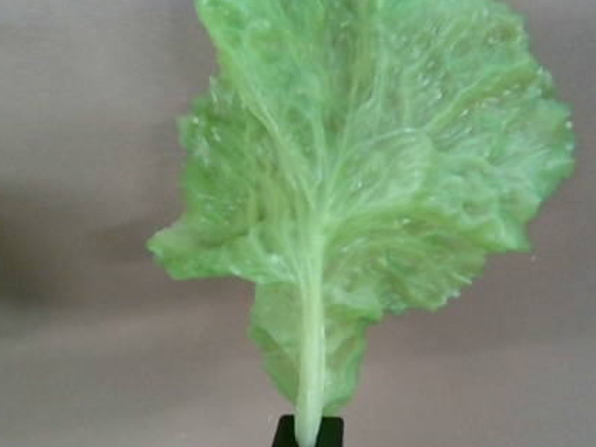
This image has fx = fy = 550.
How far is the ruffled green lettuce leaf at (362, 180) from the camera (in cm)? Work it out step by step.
Physical size ≈ 12.3 cm
Edges: (194, 0), (463, 288)
Size in the image = √((463 - 194)² + (288 - 0)²) = 394 px
Distance = focal length × physical size / size in the image = 550 × 12.3 / 394 = 17.2 cm
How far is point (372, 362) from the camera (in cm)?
23.1
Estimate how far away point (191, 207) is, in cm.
17.7
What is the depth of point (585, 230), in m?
0.21
